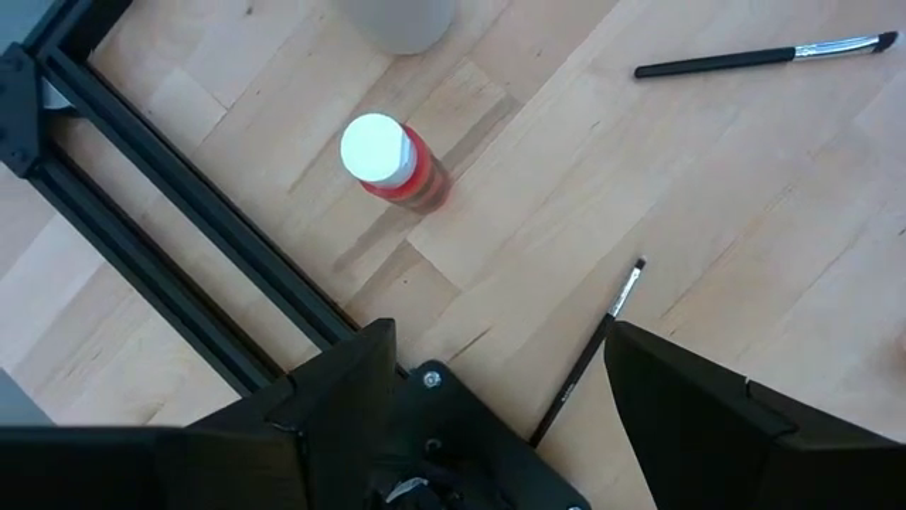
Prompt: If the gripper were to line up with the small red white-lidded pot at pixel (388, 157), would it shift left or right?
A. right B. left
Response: B

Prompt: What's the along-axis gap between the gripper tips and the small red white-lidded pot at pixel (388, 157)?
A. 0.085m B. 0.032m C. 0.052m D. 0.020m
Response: A

